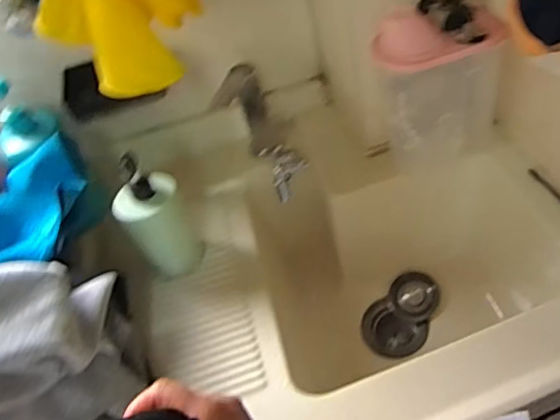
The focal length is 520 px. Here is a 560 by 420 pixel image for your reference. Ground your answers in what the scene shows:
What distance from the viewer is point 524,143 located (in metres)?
0.71

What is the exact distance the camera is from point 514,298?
756mm

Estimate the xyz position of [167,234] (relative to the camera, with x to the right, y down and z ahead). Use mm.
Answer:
(-148, 31, 770)

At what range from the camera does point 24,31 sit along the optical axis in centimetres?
68.9

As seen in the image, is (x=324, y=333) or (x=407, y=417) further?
(x=324, y=333)

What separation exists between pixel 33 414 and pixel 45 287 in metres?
0.12

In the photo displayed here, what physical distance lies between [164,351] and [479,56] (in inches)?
20.78

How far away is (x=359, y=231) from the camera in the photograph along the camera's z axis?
87.0cm

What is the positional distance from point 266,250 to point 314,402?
0.26 m

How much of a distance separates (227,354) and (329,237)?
28.6 cm

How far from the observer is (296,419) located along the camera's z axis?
600 mm

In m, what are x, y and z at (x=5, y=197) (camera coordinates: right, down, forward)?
(-0.327, -0.019, 0.710)

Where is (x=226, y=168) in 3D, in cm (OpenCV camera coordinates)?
(-8.1, -7.2, 90.0)

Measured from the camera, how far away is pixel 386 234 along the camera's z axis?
0.87m

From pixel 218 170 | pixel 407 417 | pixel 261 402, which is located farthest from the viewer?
pixel 218 170

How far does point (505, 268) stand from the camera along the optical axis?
0.77 m

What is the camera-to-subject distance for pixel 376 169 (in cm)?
79.6

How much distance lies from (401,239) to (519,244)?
0.20m

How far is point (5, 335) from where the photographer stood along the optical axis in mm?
519

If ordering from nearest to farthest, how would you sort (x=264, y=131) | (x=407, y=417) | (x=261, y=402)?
(x=407, y=417), (x=261, y=402), (x=264, y=131)

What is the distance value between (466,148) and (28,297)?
1.906 ft

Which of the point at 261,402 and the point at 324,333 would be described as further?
the point at 324,333
